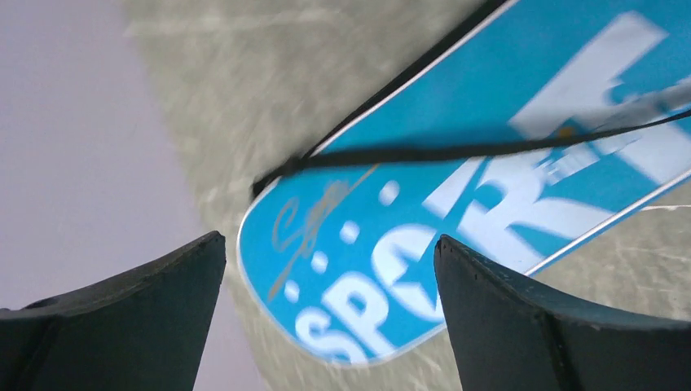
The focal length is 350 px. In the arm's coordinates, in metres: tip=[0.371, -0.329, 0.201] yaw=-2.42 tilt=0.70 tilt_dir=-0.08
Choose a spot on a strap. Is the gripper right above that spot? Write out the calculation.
Strap: at (370, 155)
Spot straight below the gripper: (440, 152)
Offset right in the picture ≈ -0.062 m
Offset up in the picture ≈ -0.013 m
Picture right, in the arm's axes = (cos(yaw), sin(yaw)) = (cos(-2.42), sin(-2.42)) = (-0.751, -0.661)
Picture up, in the arm's axes = (-sin(yaw), cos(yaw)) = (0.661, -0.751)
Move = offset right · picture right + offset up · picture up = -0.062 · (-0.751, -0.661) + (-0.013) · (0.661, -0.751) = (0.038, 0.051) m
Target = tip + move = (0.371, -0.329) + (0.038, 0.051) = (0.409, -0.278) m
Distance to move = √(0.038² + 0.051²) = 0.064 m
Lined up (within 0.02 m)? 0.064 ≥ 0.02, so no
